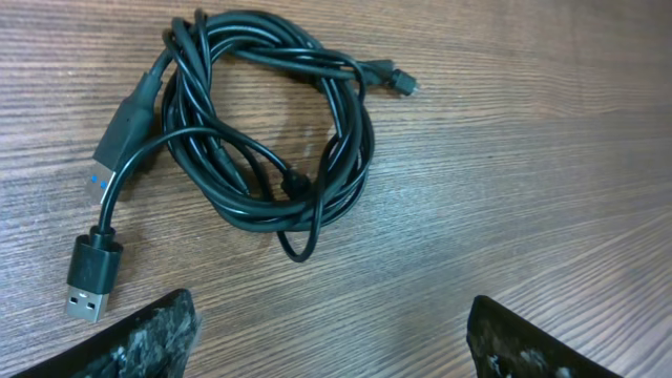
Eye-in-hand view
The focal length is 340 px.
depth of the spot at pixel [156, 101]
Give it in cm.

About 14 centimeters

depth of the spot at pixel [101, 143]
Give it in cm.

About 12 centimeters

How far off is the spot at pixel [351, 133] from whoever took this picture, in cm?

About 15 centimeters

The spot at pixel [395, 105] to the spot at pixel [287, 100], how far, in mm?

About 67 millimeters

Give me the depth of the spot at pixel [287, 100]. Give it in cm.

About 17 centimeters

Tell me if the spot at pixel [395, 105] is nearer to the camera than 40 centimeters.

Yes

